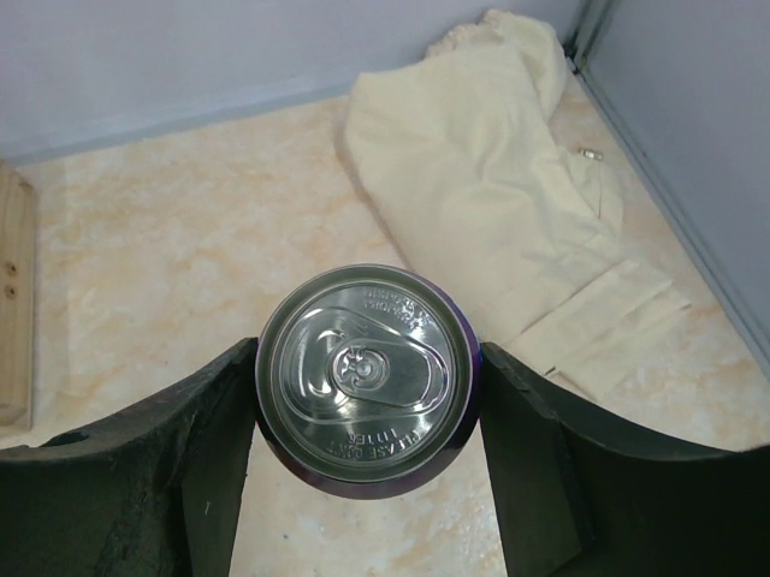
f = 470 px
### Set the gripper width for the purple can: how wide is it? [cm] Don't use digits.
Six centimetres.

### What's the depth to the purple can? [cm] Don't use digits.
Twelve centimetres.

